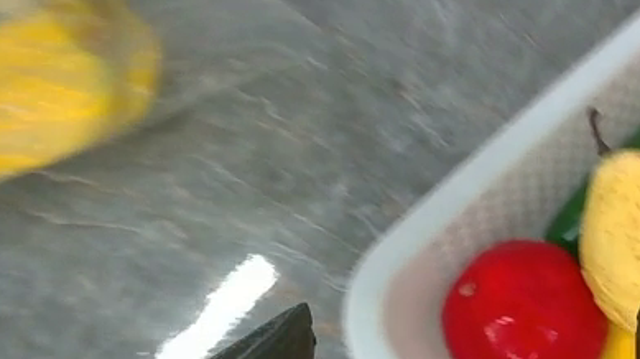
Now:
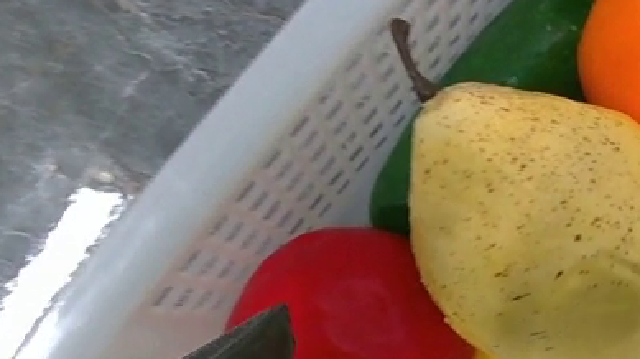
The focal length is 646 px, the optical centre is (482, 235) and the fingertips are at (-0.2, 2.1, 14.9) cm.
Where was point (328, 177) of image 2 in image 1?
[525, 210]
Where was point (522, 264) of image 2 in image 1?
out of view
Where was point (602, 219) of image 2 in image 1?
out of view
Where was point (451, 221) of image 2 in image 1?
[611, 226]
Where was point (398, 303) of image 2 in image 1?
[562, 287]
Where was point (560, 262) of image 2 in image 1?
out of view
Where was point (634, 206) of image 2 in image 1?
out of view
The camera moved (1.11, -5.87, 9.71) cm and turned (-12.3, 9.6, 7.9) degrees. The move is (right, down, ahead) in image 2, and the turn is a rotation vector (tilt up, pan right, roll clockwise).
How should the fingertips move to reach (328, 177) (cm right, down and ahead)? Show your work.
In image 1: (525, 210)
Lens distortion: small
With the camera's turn undone = (525, 210) rotated by (12.3, -9.6, -7.9) degrees = (402, 69)
Parallax in y = 69 - 177 = -108 px
Pixels from centre = 69 - 235 = -166 px
Depth = (focal length * move down - pixels from centre * move ahead) / parallax = (646 * (-5.87) - (-166) * 9.71) / (-108) = (-3792.02 - (-1611.86)) / (-108) = -2180.16 / (-108) = 20.2 cm
Right of the camera = (x - centre x) * depth / focal length = (328 - 482) * 20.2 / 646 = -4.8 cm
Down from the camera = (y - centre y) * depth / focal length = (177 - 235) * 20.2 / 646 = -1.8 cm
From the fingertips = (right, down, depth) - fingertips = (-4.8, -1.8, 20.2) - (-0.2, 2.1, 14.9) = (-4.6, -3.9, 5.3) cm
Is that point where the fingertips would close? no
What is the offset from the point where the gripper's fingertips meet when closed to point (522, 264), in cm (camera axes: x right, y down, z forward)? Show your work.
In image 1: out of view, so can't triangulate
Depth ~ 14.7 cm
Right of the camera = (x - centre x) * depth / focal length = (522 - 482) * 14.7 / 646 = 0.9 cm
Down from the camera = (y - centre y) * depth / focal length = (264 - 235) * 14.7 / 646 = 0.7 cm
From the fingertips = (right, down, depth) - fingertips = (0.9, 0.7, 14.7) - (-0.2, 2.1, 14.9) = (1.1, -1.4, -0.2) cm
Is that point where the fingertips would close? maybe
